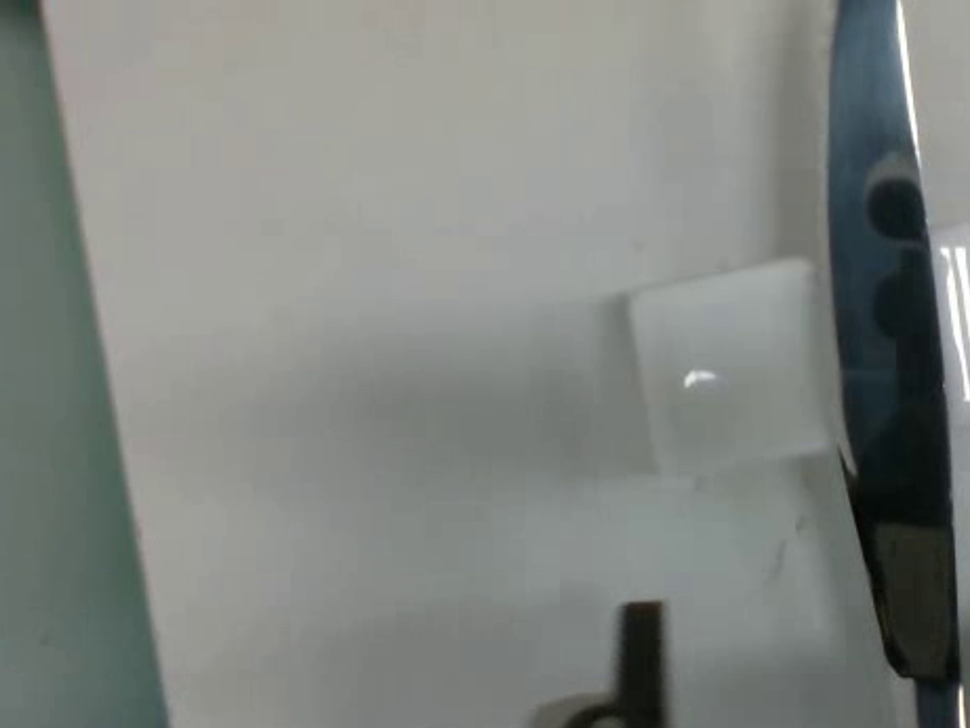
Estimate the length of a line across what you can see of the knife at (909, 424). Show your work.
Actual size ≈ 1.5 cm
Edges: (847, 430), (947, 421)
Apparent size = sqrt((947 - 847)^2 + (430 - 421)^2) = 100 px
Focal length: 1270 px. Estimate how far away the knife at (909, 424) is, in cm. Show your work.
Distance from the camera = focal length * actual size / apparent size = 1270 * 1.5 / 100 = 19.1 cm
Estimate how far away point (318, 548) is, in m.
0.238
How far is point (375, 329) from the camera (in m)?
0.230
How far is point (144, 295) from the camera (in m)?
0.238
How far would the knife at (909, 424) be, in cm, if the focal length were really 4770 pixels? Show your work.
Distance from the camera = focal length * actual size / apparent size = 4770 * 1.5 / 100 = 71.5 cm
